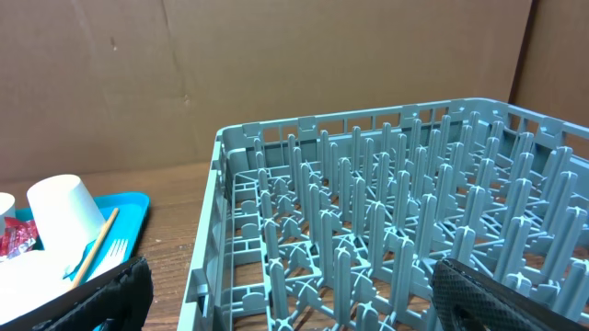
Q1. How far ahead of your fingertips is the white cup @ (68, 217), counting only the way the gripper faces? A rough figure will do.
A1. 245 mm

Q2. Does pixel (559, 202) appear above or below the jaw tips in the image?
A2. above

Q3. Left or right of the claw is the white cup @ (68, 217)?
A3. left

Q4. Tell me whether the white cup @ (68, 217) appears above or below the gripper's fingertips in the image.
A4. above

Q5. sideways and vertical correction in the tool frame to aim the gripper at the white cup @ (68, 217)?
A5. left: 290 mm, down: 150 mm

